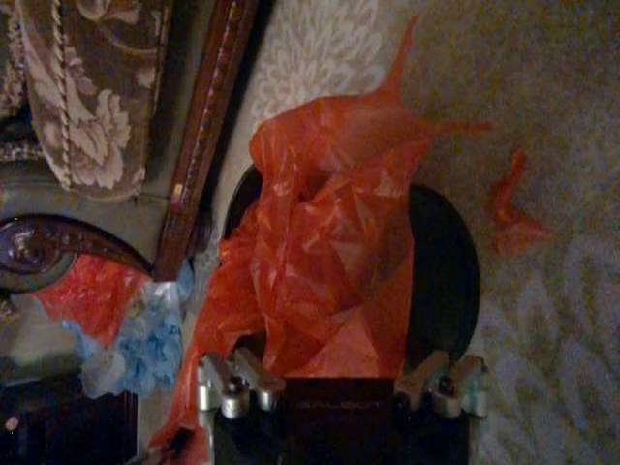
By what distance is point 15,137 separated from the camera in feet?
2.312

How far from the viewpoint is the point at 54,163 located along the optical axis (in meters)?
0.654

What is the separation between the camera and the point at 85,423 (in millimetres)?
1858

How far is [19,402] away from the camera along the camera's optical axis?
1733 mm

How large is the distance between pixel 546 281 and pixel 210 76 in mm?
725

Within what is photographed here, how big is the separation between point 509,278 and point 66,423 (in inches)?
91.40

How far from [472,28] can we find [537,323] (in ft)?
0.967

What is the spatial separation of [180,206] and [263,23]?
0.446 m

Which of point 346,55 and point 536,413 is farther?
point 346,55

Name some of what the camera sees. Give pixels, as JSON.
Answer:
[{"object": "small round black trash bin", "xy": [446, 270]}]

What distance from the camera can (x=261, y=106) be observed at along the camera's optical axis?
0.826 m

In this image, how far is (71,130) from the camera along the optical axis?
2.017 feet

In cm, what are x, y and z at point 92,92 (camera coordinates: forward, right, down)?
(59.0, -41.9, -20.8)

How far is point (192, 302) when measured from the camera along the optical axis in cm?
119.2

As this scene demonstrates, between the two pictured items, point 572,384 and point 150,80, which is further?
point 150,80

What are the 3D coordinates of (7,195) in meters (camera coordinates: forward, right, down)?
(0.702, -0.688, -0.074)

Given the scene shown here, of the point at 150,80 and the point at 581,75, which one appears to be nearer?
the point at 581,75

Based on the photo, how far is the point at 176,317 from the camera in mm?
1248
